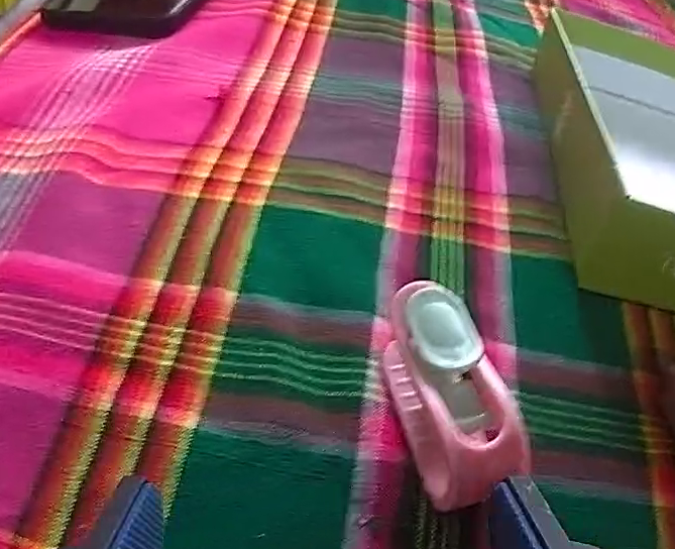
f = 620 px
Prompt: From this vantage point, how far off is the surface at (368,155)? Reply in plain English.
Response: The distance from the camera to the surface at (368,155) is 21.2 cm.

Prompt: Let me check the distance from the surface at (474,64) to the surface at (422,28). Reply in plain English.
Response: The distance from the surface at (474,64) to the surface at (422,28) is 4.1 cm.

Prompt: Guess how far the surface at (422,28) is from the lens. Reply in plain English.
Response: From where the picture was taken, the surface at (422,28) is about 29.6 cm away.

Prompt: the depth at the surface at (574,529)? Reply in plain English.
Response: The surface at (574,529) sits 12.5 cm from the camera.

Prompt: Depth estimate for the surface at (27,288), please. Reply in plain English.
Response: The estimated depth of the surface at (27,288) from the camera is 15.4 cm.

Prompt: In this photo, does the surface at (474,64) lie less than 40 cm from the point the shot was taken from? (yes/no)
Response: Yes.

